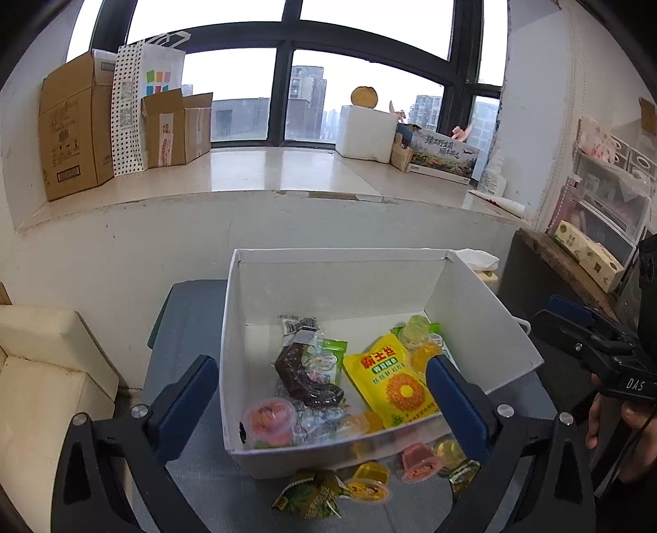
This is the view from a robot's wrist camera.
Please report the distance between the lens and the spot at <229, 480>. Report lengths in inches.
6.8
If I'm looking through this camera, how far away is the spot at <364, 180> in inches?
20.7
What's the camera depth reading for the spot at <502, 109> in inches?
22.0
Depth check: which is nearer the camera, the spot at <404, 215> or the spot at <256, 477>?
spot at <256, 477>
